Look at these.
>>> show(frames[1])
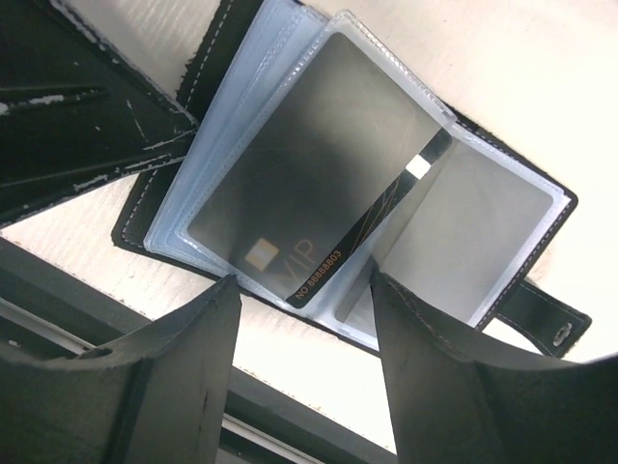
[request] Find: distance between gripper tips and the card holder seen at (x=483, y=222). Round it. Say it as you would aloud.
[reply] eight centimetres
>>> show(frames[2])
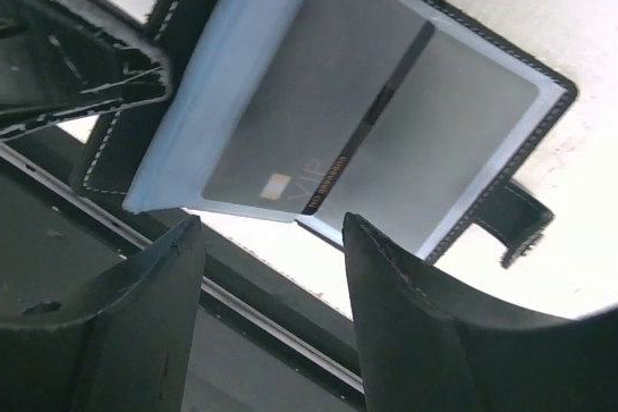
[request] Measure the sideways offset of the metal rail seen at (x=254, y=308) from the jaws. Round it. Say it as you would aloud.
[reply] left by one centimetre
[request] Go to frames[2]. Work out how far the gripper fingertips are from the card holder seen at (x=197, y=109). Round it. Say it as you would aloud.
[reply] five centimetres
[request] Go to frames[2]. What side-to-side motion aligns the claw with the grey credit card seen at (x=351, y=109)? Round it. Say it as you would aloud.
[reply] right by three centimetres
